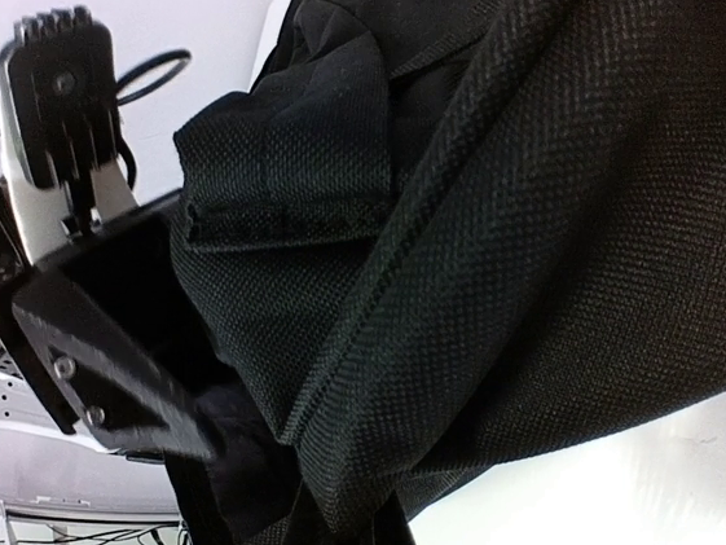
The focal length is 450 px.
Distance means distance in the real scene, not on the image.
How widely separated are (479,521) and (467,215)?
19.0 cm

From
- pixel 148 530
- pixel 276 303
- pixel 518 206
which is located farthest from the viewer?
pixel 148 530

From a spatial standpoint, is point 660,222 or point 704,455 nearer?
point 660,222

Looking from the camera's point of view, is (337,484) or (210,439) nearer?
(337,484)

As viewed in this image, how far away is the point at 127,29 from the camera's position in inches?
25.95

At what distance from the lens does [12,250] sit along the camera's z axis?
0.162 meters

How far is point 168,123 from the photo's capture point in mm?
714

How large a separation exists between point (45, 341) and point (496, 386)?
12.9 cm

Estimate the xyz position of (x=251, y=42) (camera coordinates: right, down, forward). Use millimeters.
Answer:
(-221, -455, 786)

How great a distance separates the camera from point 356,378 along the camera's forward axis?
71 millimetres

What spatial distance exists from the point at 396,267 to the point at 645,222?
4.8 centimetres

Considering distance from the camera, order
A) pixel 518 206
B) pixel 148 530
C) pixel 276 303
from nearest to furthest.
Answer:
1. pixel 518 206
2. pixel 276 303
3. pixel 148 530

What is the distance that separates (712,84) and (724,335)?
0.049 metres

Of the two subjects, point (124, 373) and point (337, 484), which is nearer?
point (337, 484)

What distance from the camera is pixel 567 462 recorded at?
6.29 inches

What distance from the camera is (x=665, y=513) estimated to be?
0.118 m

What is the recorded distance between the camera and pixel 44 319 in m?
0.110

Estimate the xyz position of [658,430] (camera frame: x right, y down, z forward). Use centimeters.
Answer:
(10.5, 5.7, 12.9)

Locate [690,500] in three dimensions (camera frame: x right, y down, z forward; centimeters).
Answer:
(11.2, 7.9, 11.1)

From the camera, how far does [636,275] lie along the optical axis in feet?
0.240

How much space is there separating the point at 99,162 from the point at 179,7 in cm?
79.4

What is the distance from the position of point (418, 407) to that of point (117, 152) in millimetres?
129

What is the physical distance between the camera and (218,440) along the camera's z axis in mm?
105
